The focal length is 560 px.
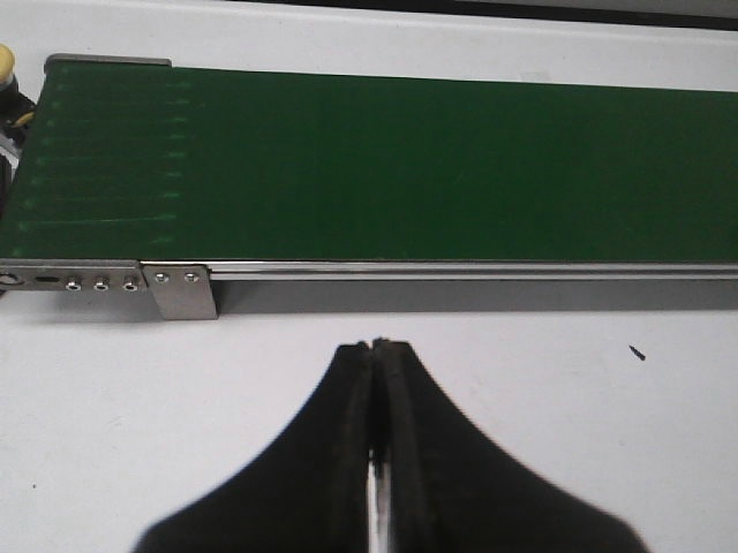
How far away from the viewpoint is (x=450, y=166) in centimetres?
36.4

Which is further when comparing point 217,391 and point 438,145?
point 438,145

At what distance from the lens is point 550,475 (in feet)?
1.12

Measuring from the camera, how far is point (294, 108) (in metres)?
0.38

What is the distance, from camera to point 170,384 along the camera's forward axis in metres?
0.34

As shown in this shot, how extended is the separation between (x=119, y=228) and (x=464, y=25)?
0.39 metres

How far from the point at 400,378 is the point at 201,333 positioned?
0.930 ft

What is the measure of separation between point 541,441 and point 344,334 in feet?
0.46

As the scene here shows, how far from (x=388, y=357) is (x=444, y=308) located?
0.28 metres

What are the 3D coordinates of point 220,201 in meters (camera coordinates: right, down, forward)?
(-0.087, -0.029, 0.331)

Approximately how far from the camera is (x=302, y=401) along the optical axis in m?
0.35

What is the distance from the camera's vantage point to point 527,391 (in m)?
0.37

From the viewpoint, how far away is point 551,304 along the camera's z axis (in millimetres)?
400

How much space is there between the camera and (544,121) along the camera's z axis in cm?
39.5

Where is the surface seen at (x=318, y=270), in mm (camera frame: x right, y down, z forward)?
(-29, 11, 320)

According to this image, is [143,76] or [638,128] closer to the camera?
[143,76]

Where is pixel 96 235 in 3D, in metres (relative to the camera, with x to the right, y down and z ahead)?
(-0.148, -0.008, 0.309)

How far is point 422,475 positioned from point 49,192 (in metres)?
0.32

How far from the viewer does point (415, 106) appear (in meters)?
0.39

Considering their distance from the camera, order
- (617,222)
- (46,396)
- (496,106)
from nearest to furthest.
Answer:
(46,396) → (617,222) → (496,106)

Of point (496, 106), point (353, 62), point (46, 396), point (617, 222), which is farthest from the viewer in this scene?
point (353, 62)

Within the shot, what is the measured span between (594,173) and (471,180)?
0.09 metres

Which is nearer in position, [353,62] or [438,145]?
[438,145]
